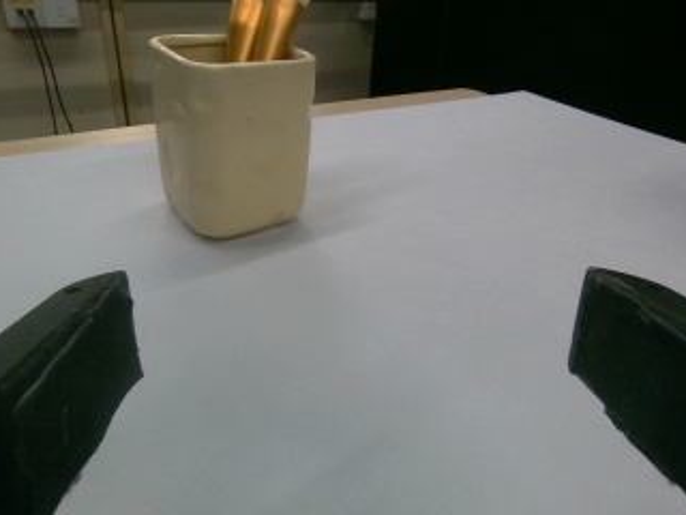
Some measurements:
Question: Hey, how wide's the cup (cm)? Tell me briefly.
Answer: Around 9.6 cm, I'd say.

Question: Where along the depth axis is the cup, counting from the camera (cm)? Tell me briefly.
Answer: 24.7 cm, roughly.

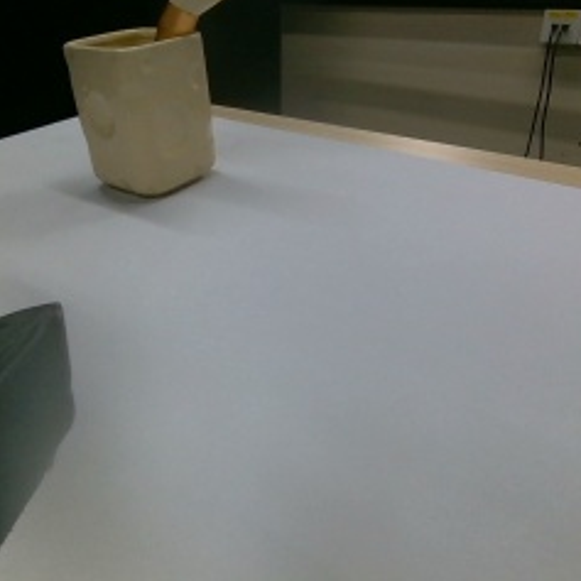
Question: Where along the depth axis is the makeup brush, counting from the camera (cm)? Tell me briefly.
Answer: 37.7 cm, roughly.

